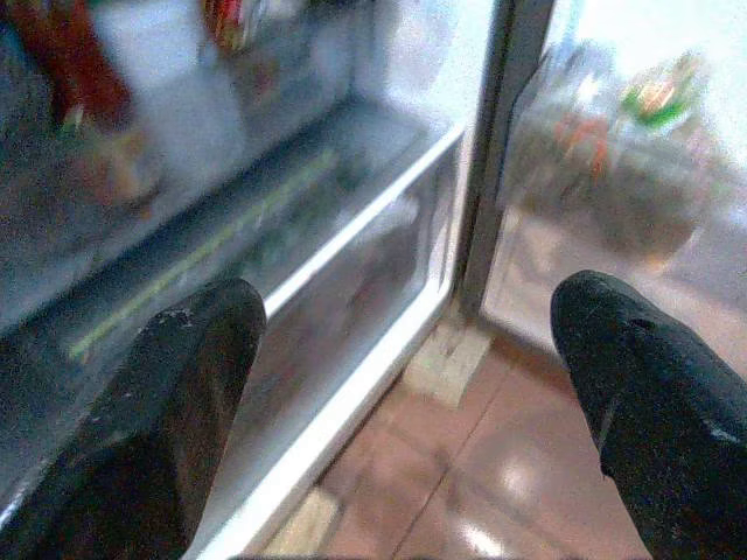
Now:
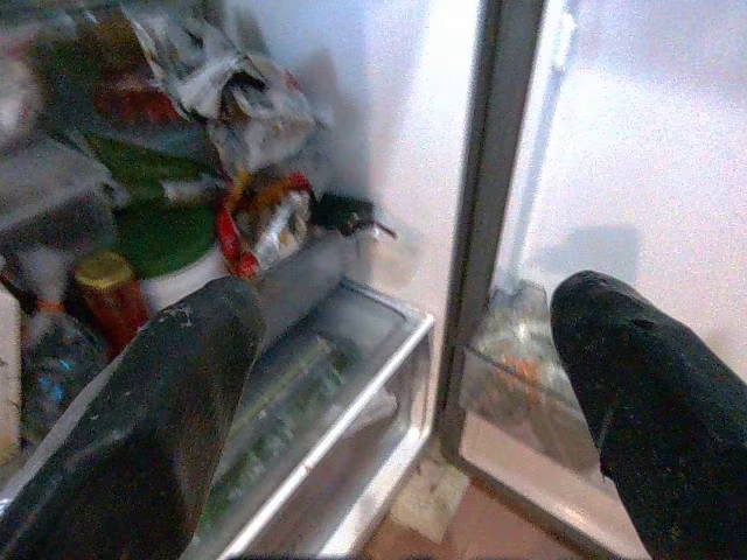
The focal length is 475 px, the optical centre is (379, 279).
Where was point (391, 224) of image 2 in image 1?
out of view
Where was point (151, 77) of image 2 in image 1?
out of view
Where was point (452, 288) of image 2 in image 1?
[487, 76]
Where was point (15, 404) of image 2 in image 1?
out of view
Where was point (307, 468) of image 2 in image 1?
[311, 272]
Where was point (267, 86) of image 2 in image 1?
out of view
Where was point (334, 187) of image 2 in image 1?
out of view
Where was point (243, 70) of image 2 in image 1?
out of view
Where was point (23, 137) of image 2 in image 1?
out of view
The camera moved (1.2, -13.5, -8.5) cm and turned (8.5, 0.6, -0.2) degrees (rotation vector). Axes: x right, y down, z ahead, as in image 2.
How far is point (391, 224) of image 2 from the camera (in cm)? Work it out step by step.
Same point in image 1: out of view, so can't triangulate
Estimated depth ≈ 54.4 cm
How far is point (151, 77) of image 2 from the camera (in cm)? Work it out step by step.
Same point in image 1: out of view, so can't triangulate
Estimated depth ≈ 44.0 cm
